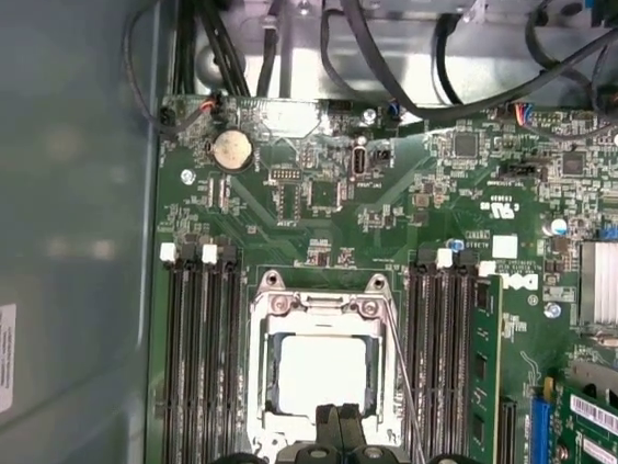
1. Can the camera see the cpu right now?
Yep.
